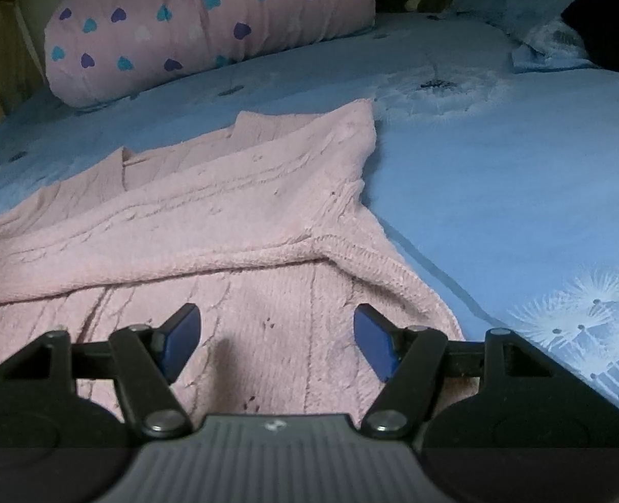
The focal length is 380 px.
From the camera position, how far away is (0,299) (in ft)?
0.77

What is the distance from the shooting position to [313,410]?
135 millimetres

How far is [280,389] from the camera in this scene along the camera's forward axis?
14.5 centimetres

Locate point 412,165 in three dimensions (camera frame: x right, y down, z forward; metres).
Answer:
(0.076, -0.062, 0.265)

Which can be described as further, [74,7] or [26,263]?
[74,7]

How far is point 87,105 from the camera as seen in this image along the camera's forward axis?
832mm

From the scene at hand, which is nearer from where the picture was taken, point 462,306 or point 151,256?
point 462,306

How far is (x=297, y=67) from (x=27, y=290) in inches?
22.25

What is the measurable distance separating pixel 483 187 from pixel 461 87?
200 mm

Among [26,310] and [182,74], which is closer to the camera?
[26,310]

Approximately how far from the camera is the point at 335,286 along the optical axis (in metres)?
0.19

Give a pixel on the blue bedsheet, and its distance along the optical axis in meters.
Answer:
(501, 191), 0.219 meters

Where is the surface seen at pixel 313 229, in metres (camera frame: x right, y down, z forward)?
(0.002, -0.012, 0.206)

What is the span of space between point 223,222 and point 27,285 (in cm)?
17.0

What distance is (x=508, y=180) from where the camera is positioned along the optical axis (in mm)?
226

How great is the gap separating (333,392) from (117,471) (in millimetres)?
106

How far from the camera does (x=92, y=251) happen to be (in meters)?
0.25

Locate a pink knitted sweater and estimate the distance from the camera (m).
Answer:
(189, 232), 0.241 m

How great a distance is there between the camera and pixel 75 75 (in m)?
0.74
